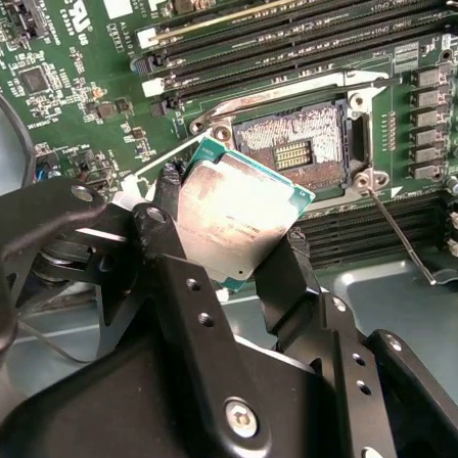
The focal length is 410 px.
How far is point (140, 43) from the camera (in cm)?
17.4
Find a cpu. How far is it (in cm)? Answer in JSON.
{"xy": [243, 209], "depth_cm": 14.4}
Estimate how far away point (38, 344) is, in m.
0.293
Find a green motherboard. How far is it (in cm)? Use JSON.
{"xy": [78, 62], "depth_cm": 19.8}
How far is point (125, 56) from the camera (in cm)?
19.7
